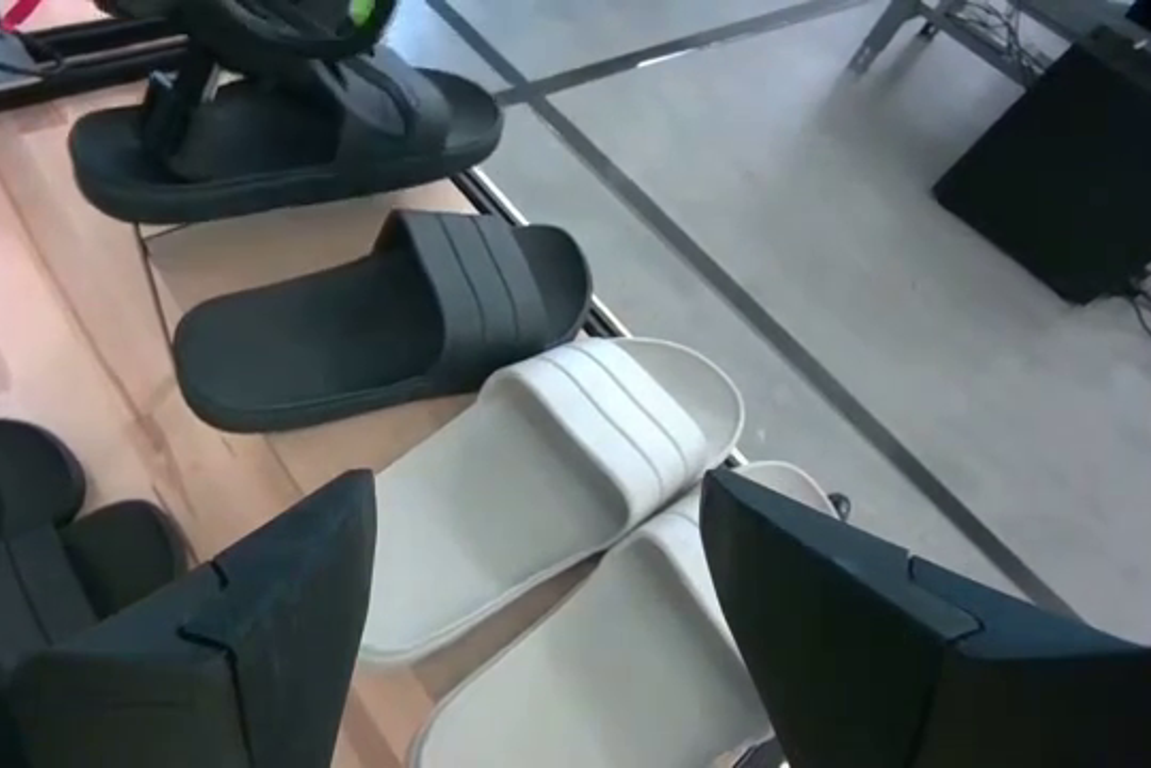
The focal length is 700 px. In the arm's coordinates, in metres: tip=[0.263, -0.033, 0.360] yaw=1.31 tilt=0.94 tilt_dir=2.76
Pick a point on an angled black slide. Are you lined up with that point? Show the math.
Angled black slide: at (28, 589)
Where the gripper would land if it went straight down: (393, 744)
Error right in the picture ≈ -0.208 m
Error up in the picture ≈ 0.063 m
Picture right, in the arm's axes = (cos(yaw), sin(yaw)) = (cos(1.31), sin(1.31)) = (0.258, 0.966)
Picture up, in the arm's axes = (-sin(yaw), cos(yaw)) = (-0.966, 0.258)
Move = error right · picture right + error up · picture up = -0.208 · (0.258, 0.966) + 0.063 · (-0.966, 0.258) = (-0.115, -0.185) m
Target = tip + move = (0.263, -0.033) + (-0.115, -0.185) = (0.148, -0.218) m
Length of the move = √((-0.115)² + (-0.185)²) = 0.218 m
Lined up (within 0.02 m)? 0.218 ≥ 0.02, so no
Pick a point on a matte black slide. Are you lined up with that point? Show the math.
Matte black slide: at (393, 109)
Where the gripper would land if it went straight down: (393, 744)
Error right in the picture ≈ -0.038 m
Error up in the picture ≈ 0.299 m
Picture right, in the arm's axes = (cos(yaw), sin(yaw)) = (cos(1.31), sin(1.31)) = (0.258, 0.966)
Picture up, in the arm's axes = (-sin(yaw), cos(yaw)) = (-0.966, 0.258)
Move = error right · picture right + error up · picture up = -0.038 · (0.258, 0.966) + 0.299 · (-0.966, 0.258) = (-0.299, 0.040) m
Target = tip + move = (0.263, -0.033) + (-0.299, 0.040) = (-0.036, 0.007) m
Length of the move = √((-0.299)² + 0.040²) = 0.302 m
Lined up (within 0.02 m)? 0.302 ≥ 0.02, so no
